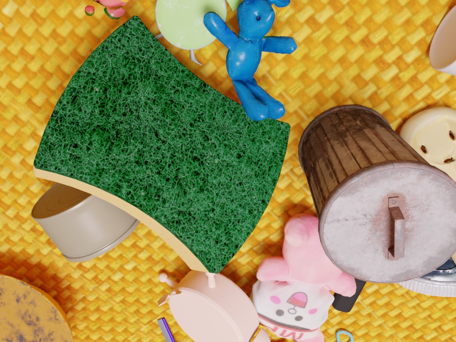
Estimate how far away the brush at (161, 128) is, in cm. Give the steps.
Edges: (65, 87), (266, 207)
Real size parallel to the image plane ≈ 26.7 cm
Size in the image = sqrt((266 - 65)^2 + (207 - 87)^2) = 234 px
Focal length ≈ 440 px
Distance from the camera = focal length * real size / size in the image = 440 * 26.7 / 234 = 50.2 cm
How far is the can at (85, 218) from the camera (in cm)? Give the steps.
Edges: (56, 183), (111, 249)
Real size parallel to the image plane ≈ 11.2 cm
Size in the image = sqrt((111 - 56)^2 + (249 - 183)^2) = 86 px
Distance from the camera = focal length * real size / size in the image = 440 * 11.2 / 86 = 57.3 cm
